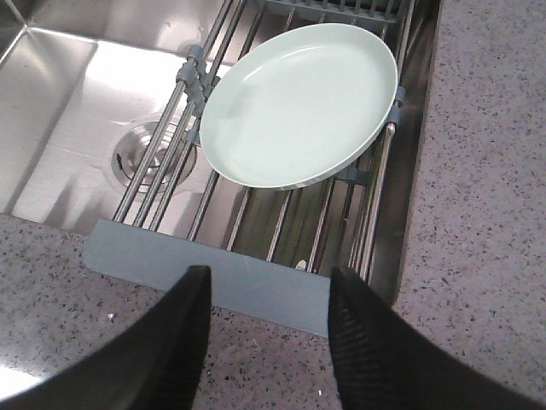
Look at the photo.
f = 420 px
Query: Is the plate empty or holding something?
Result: Empty
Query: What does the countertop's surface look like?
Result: It is covered in fine dark and light speckles.
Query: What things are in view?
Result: A white oval plate, a metal rack with grey ends, a steel sink with a drain, a speckled countertop and two dark gripper fingers.
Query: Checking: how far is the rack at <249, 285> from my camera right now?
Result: Approx. 24.7 centimeters.
